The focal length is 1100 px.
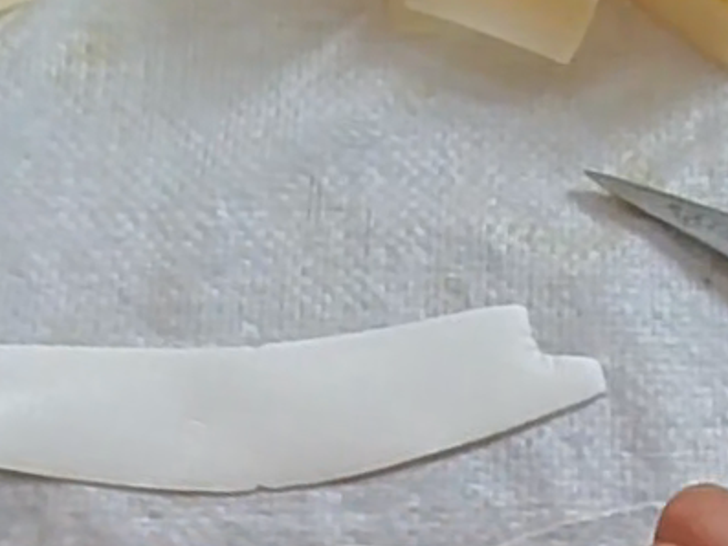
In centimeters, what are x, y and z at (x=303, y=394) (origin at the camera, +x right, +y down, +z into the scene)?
(-1.4, 2.9, 26.4)

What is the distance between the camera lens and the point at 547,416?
0.261 metres

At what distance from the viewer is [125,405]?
10.45 inches

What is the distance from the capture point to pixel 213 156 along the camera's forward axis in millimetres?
284

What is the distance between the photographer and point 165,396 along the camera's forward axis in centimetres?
26.6

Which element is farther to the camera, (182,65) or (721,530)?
(182,65)

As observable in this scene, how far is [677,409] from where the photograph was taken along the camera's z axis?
0.868 feet

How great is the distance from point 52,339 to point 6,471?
33mm

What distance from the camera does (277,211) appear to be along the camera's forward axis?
280mm

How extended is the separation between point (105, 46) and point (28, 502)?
0.388 ft

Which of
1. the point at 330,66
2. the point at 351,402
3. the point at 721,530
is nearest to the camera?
the point at 721,530

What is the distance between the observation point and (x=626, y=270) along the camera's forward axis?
0.270m

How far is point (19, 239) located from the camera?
0.913 feet

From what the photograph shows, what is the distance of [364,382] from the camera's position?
10.38 inches

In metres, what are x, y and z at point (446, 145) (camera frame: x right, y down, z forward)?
(0.021, -0.033, 0.284)

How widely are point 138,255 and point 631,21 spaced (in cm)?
14.2

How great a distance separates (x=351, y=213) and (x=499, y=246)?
38 mm

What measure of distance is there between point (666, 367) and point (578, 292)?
0.091ft

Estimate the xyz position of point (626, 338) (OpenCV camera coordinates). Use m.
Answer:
(0.064, 0.016, 0.266)

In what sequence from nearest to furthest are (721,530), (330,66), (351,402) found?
1. (721,530)
2. (351,402)
3. (330,66)

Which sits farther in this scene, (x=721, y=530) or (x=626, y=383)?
(x=626, y=383)

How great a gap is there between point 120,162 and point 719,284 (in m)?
0.154
